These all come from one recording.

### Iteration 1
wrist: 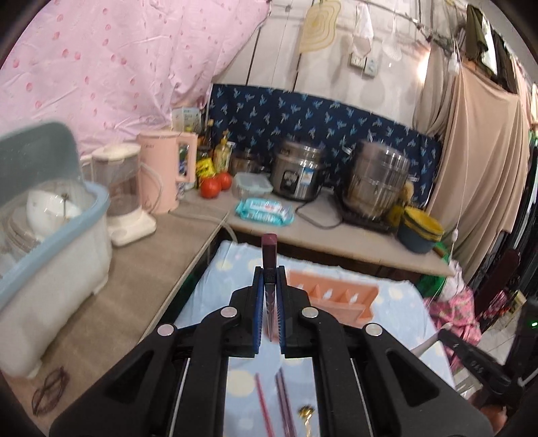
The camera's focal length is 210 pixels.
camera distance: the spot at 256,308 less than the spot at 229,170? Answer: yep
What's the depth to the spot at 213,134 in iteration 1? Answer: 1.149 meters
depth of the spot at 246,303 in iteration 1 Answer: 0.090 meters

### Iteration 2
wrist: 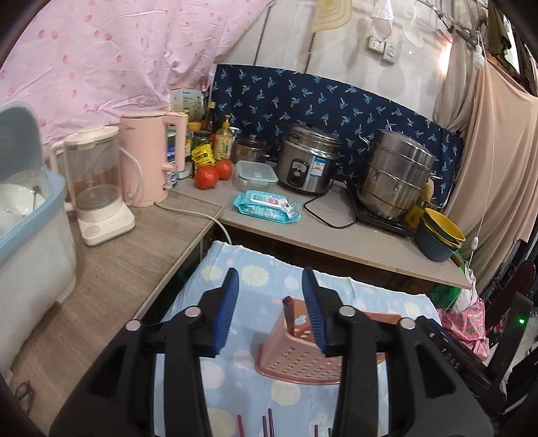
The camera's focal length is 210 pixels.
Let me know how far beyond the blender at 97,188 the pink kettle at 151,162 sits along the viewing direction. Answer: 0.115 meters

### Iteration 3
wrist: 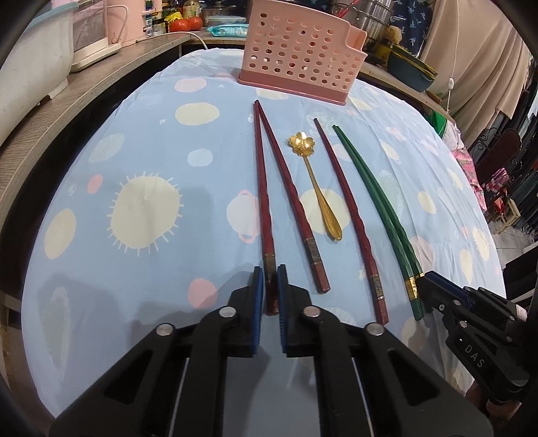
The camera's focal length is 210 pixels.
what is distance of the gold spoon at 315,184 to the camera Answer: 0.181 meters
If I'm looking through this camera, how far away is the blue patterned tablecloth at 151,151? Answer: 0.167 meters
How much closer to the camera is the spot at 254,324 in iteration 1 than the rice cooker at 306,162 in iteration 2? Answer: 0.673 meters
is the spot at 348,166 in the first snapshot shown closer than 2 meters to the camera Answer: yep
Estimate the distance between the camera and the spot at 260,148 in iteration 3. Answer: 0.191 meters
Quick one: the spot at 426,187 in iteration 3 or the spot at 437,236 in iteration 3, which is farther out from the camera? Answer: the spot at 426,187 in iteration 3
